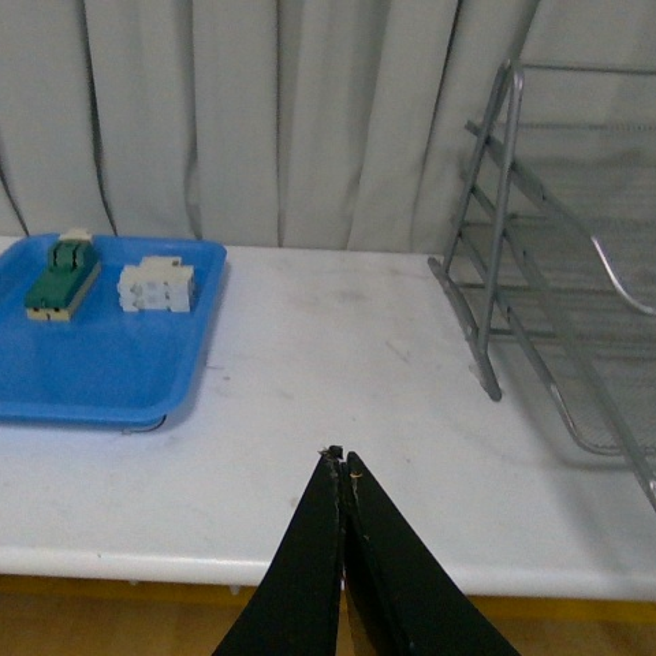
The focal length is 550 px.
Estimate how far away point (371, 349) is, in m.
0.554
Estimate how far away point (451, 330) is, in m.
0.586
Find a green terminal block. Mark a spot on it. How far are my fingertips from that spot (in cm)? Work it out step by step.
Where the fingertips would meet: at (330, 451), depth ≈ 10.2 cm
Green terminal block: at (69, 276), depth ≈ 60.1 cm
Forward = object depth - fingertip depth = 60.1 - 10.2 = 49.9 cm
Right of the fingertips ≈ -24.5 cm
Down from the fingertips ≈ -8.7 cm
Straight-line distance = sqrt(forward^2 + right^2 + down^2) = sqrt(49.9^2 + (-24.5)^2 + (-8.7)^2) = 56.3 cm
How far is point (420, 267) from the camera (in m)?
0.703
